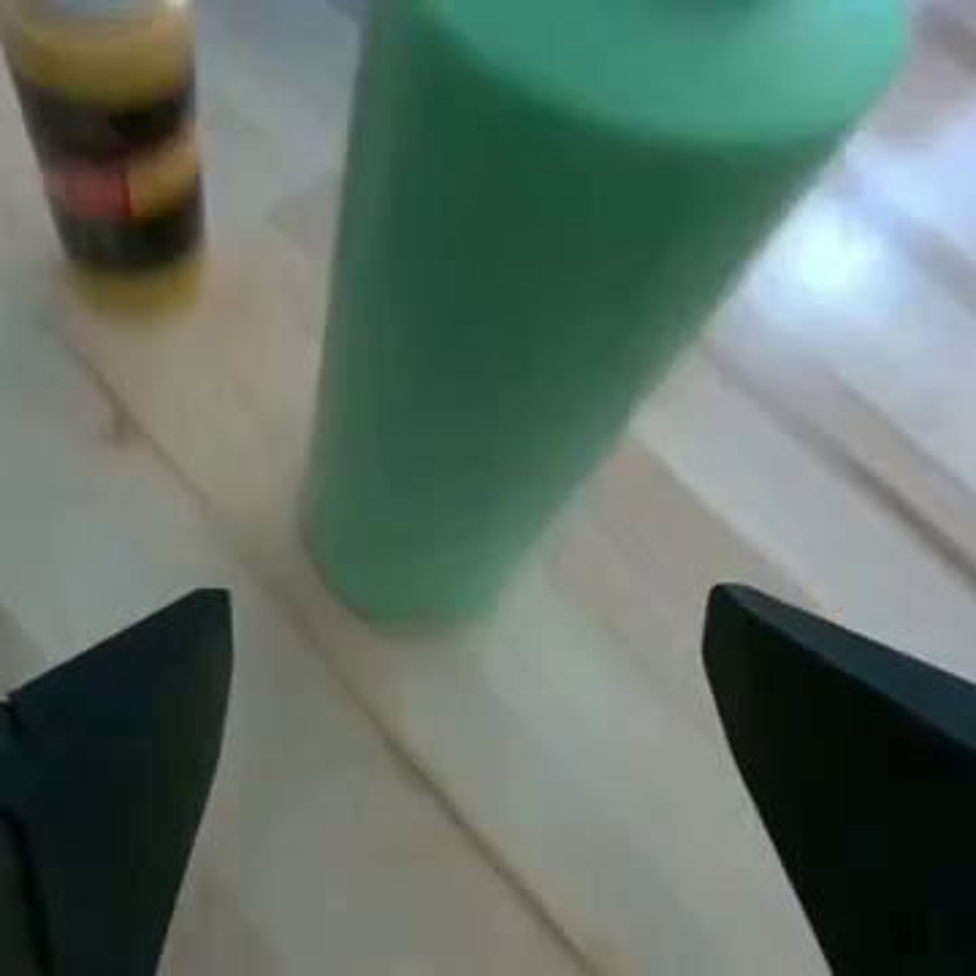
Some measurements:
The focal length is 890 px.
Is the straight-line distance from the robot's fingertips to the large green bottle at (595,136) more than 0.99 inches? (yes/no) yes
From the camera's view, to reach the small yellow bottle at (101,52), which way must the large green bottle at (595,136) travel horizontally? left
would the large green bottle at (595,136) travel farther from the camera or closer to it on its way to the small yellow bottle at (101,52)? farther
